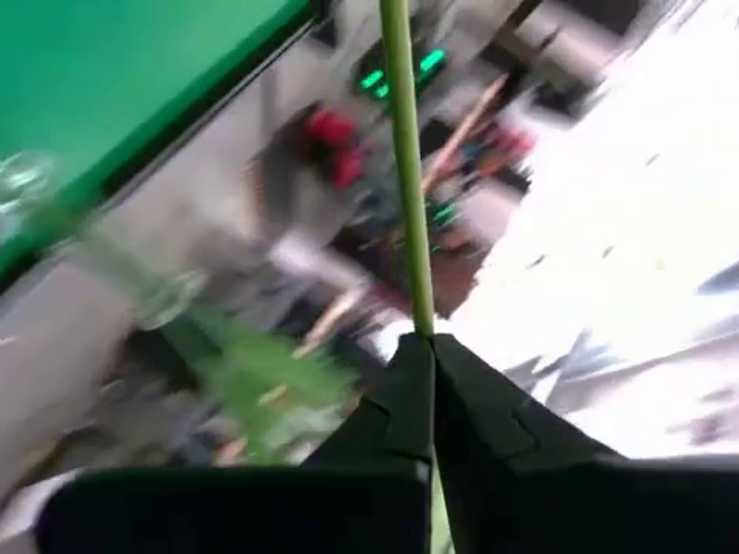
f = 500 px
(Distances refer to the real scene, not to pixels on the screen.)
need distance the spot at (442,374) to the spot at (188,294)
Tell me briefly.

Straight line: 1.0 feet.

Range to the spot at (613,413)? Tell me briefly.

The camera is 10.9 feet from the spot at (613,413).

Which one's further back, the spot at (48,431) or the spot at (442,374)? Tell me briefly.

Looks like the spot at (48,431).

